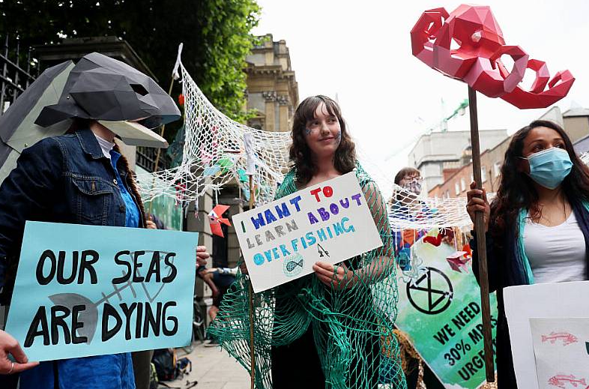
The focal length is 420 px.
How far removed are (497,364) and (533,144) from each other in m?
1.09

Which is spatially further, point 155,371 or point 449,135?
point 449,135

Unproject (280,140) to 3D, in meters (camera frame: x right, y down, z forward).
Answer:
(-0.16, -0.63, 4.87)

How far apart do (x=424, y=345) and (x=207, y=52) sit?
705 cm

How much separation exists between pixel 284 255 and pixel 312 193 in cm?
30

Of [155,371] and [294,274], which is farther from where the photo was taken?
[155,371]

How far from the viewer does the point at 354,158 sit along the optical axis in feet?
6.74

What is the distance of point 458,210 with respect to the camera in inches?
164

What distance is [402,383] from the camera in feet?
5.42

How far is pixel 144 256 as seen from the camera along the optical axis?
1.58 metres

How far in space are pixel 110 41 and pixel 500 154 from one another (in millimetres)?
36168

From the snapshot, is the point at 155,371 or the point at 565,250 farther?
the point at 155,371

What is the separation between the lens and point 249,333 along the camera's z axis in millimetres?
1836

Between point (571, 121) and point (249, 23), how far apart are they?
22224 millimetres

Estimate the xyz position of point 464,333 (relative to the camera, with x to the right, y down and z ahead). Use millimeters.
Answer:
(1331, 1087, 3276)

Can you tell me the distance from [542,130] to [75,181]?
2.17 metres

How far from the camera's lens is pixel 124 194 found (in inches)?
69.1

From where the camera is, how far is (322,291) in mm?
1708

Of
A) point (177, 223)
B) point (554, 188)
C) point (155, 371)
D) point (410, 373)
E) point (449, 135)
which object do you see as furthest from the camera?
point (449, 135)

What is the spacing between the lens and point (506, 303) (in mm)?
1644

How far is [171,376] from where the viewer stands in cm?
578

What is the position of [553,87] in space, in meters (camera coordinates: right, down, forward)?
(1.13, -0.47, 1.82)

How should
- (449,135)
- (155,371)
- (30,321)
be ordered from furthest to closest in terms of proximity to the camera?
(449,135) → (155,371) → (30,321)
